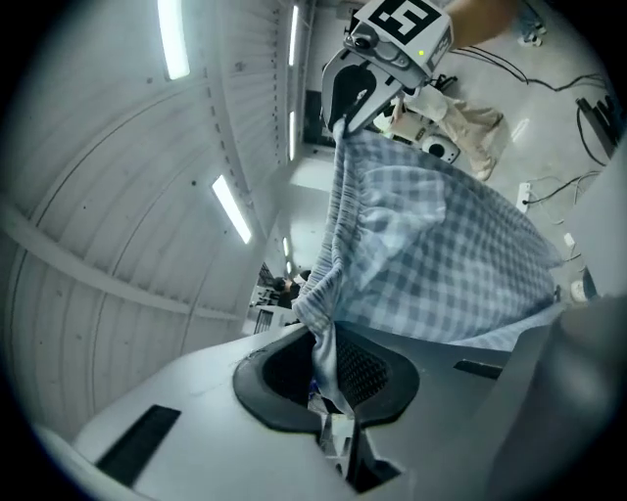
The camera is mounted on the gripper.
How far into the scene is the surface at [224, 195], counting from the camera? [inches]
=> 55.2
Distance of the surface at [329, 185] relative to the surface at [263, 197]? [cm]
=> 172.4
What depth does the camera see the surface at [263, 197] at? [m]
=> 3.289
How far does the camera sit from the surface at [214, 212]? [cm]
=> 182.3
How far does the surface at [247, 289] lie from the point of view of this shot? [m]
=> 3.139
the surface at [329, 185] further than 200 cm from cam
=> yes
